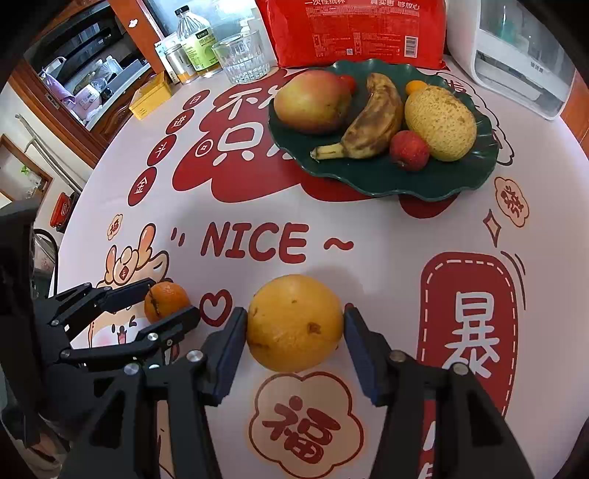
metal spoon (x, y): not in this picture
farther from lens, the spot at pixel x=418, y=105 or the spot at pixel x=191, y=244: the spot at pixel x=191, y=244
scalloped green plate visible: yes
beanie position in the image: not found
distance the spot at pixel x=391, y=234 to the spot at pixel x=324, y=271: 0.056m
